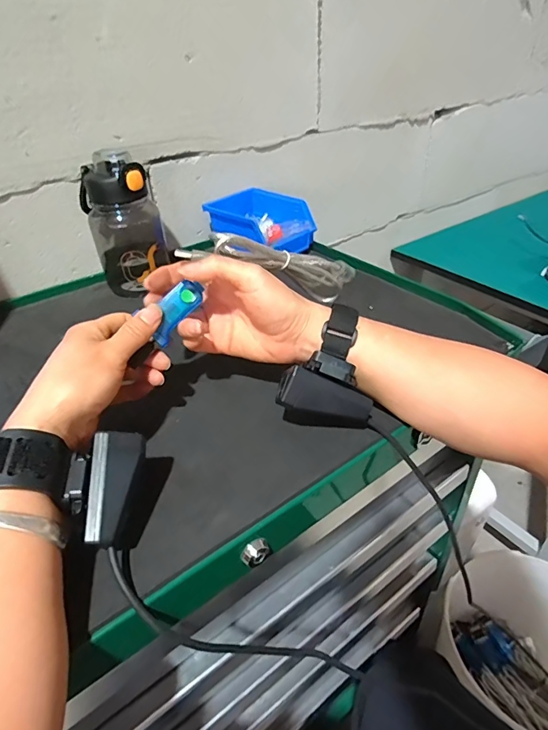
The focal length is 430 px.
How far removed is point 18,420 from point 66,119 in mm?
445

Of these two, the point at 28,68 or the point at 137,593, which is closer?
the point at 137,593

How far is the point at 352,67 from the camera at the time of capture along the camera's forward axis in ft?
3.634

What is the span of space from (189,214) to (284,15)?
312 millimetres

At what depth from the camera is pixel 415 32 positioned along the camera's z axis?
98.3 centimetres

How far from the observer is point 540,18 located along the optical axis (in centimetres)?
95.0

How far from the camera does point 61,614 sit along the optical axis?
9.07 inches

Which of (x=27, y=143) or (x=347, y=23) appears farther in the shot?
(x=347, y=23)

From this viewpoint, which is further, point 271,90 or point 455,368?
point 271,90

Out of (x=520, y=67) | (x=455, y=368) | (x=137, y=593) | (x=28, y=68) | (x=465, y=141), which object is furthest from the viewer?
(x=465, y=141)

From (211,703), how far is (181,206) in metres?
0.632

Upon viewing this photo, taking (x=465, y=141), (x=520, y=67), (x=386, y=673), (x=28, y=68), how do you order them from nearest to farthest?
1. (x=28, y=68)
2. (x=386, y=673)
3. (x=520, y=67)
4. (x=465, y=141)

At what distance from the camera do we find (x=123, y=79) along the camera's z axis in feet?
1.801

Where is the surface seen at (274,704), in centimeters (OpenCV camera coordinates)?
(0.0, 41.4, 52.7)

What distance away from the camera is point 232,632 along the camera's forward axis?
384 millimetres

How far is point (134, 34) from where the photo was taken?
53.5 centimetres

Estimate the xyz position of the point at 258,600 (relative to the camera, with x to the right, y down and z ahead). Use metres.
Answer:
(-0.014, 0.219, 0.403)

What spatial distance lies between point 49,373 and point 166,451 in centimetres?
11.4

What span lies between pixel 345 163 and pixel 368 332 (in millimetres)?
606

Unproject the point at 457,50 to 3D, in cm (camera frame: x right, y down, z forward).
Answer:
(41.8, -71.6, 98.6)

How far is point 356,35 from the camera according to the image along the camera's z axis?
1042 millimetres

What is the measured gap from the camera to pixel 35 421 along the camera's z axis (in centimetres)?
26.1

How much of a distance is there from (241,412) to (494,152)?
1225mm
